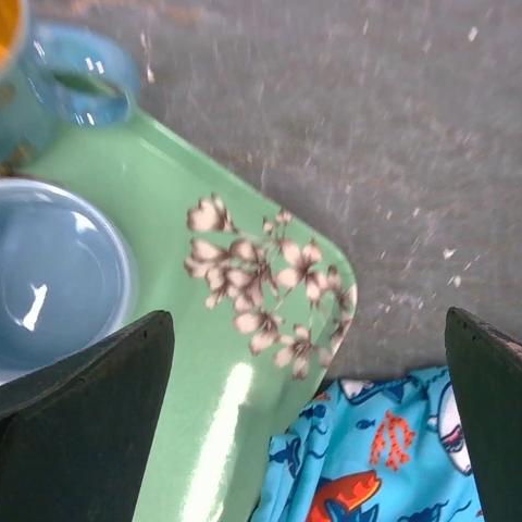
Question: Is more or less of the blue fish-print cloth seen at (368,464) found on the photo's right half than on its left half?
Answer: More

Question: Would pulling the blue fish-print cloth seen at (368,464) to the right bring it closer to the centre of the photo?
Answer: No

